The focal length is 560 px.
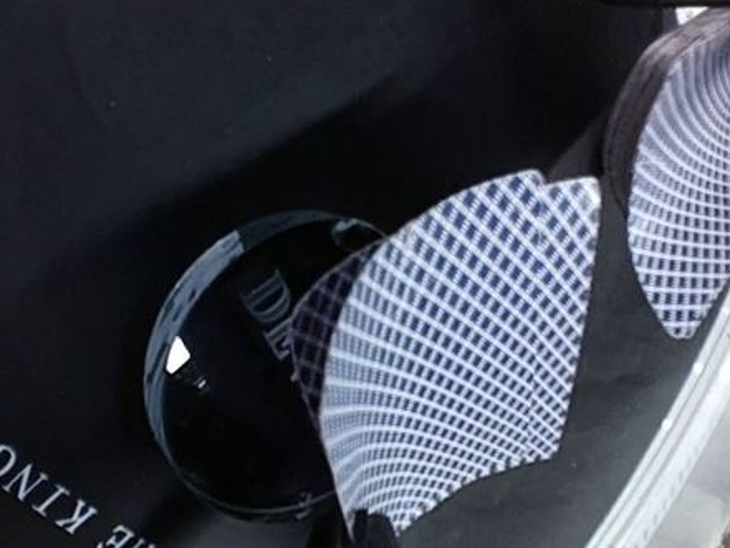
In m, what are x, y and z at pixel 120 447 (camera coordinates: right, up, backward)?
(-0.041, -0.029, -0.085)

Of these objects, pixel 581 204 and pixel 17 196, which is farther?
pixel 581 204

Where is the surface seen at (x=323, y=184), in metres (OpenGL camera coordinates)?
(-0.007, 0.016, -0.098)

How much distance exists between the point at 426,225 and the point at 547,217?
0.98 inches

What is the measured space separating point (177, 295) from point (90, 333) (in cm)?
1.5

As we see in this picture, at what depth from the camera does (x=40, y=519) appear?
7.9 cm

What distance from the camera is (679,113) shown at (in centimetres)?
9.2

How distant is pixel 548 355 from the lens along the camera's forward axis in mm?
112

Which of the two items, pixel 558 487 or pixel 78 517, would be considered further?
pixel 558 487

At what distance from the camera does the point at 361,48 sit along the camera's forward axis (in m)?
0.096

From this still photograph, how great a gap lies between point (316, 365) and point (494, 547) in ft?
0.302

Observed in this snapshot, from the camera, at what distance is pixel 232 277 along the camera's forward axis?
8.7cm

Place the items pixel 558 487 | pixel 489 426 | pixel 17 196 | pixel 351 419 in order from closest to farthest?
pixel 17 196, pixel 351 419, pixel 489 426, pixel 558 487

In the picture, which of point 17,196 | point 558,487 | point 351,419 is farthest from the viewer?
point 558,487

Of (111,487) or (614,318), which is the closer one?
(111,487)

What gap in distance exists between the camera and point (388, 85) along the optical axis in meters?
0.101

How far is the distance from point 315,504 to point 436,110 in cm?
8.3

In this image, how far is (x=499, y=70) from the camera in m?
0.119

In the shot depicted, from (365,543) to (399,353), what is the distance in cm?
3.1

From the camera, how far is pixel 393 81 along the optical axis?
102 millimetres

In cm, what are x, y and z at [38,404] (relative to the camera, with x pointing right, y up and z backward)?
(-5.0, -2.1, -7.5)

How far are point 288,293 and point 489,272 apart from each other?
0.034 meters

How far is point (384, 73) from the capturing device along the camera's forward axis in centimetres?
10.0
